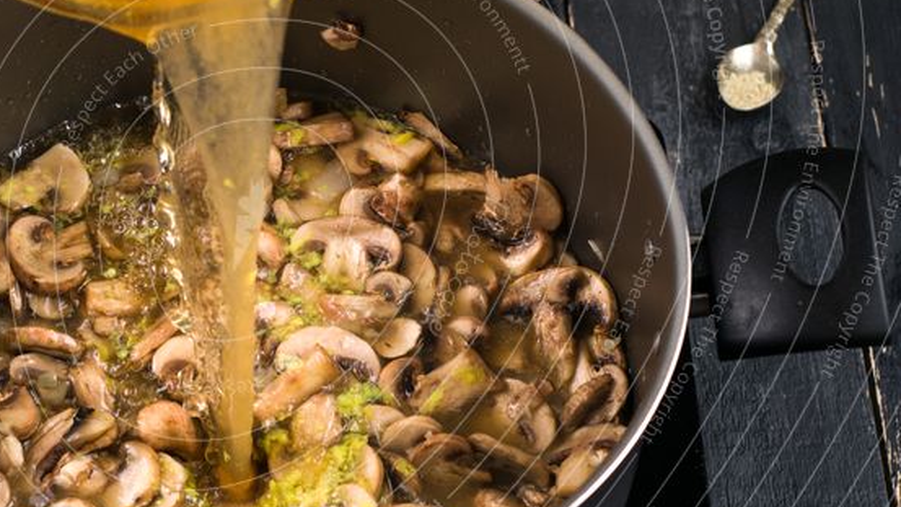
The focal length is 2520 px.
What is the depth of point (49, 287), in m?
0.748
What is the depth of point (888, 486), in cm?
77.8
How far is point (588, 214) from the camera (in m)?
0.753
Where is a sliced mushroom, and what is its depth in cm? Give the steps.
Position in the image: (504, 201)
Opposite edges: (426, 176), (561, 217)
Span in the image = √((561 − 426)² + (217 − 176)²) = 141 px
Real span ≈ 4.3 cm
Distance from the camera = focal length × real span ÷ span in the image = 2520 × 4.3 ÷ 141 = 76.9 cm
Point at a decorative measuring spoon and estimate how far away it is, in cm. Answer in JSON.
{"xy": [758, 57], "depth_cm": 83.5}
